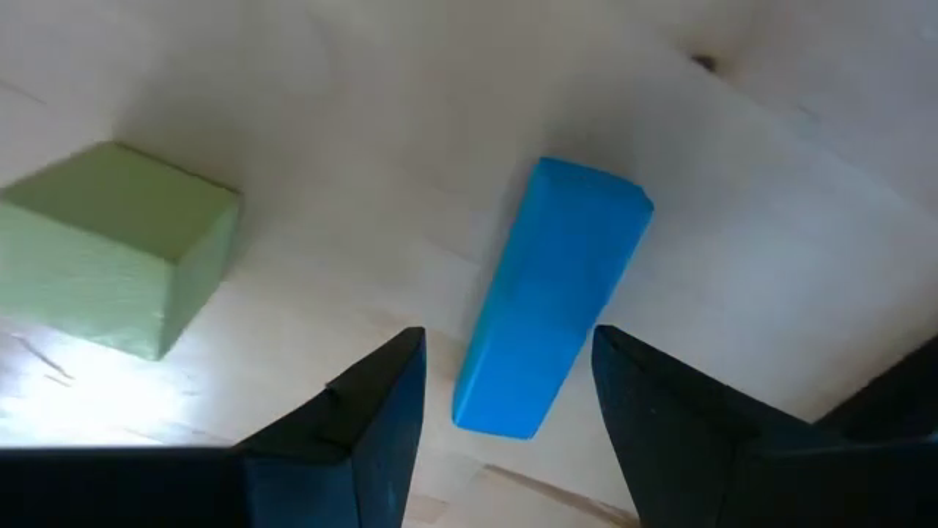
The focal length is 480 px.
- What is the forward (approach-axis) distance from the jaw tips to the blue bar block at <550, 317> in inches? Number only.
= 0.2
- In the image from the wrist camera, what shift lines the gripper up on the light green block at <119, 251> in inches?
= 2.9 left, 1.1 up
- How far do I shift left or right to line up with the blue bar block at <550, 317> in inches?
= 0.3 right
